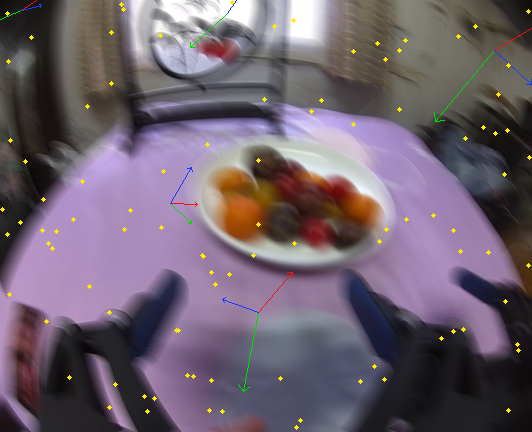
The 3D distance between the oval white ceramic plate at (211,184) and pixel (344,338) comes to 0.242 meters.
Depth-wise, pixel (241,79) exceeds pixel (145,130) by 0.436 meters.
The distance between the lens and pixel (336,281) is 0.199 meters.
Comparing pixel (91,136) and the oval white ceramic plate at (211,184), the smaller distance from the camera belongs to the oval white ceramic plate at (211,184).
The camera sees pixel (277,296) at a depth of 0.186 meters.
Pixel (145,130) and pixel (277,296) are 0.510 meters apart.
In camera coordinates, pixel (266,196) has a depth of 0.233 meters.
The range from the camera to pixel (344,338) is 0.156 meters.
